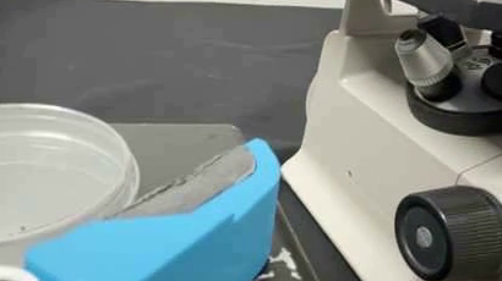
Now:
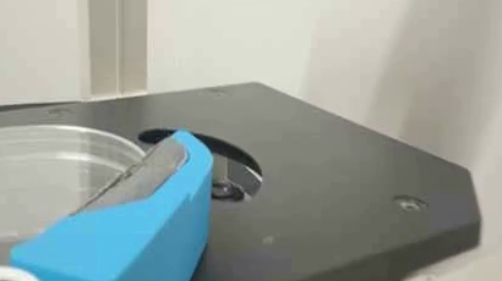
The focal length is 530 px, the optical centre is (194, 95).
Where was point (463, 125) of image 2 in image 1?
out of view
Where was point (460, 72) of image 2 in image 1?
out of view
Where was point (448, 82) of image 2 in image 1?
out of view
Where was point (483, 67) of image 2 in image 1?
out of view
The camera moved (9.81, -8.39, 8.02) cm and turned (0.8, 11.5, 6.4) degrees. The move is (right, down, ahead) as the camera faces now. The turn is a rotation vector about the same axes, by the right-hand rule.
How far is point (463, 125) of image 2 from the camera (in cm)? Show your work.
Match in image 1: out of view, so can't triangulate
Depth by eye: about 31.6 cm
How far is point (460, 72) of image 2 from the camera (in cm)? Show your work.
Match in image 1: out of view, so can't triangulate
Depth by eye: about 31.4 cm
